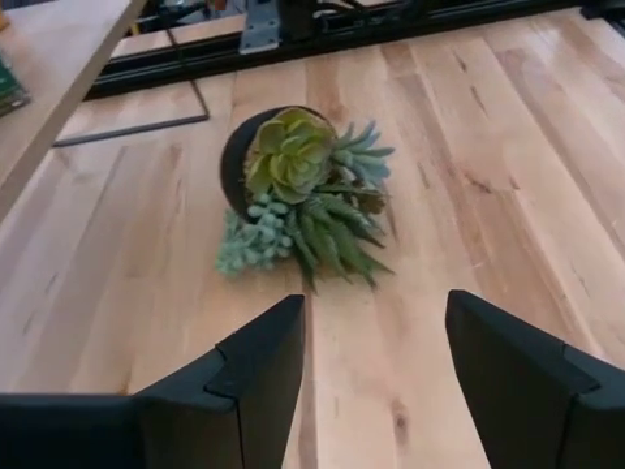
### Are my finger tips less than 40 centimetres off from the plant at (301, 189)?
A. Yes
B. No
A

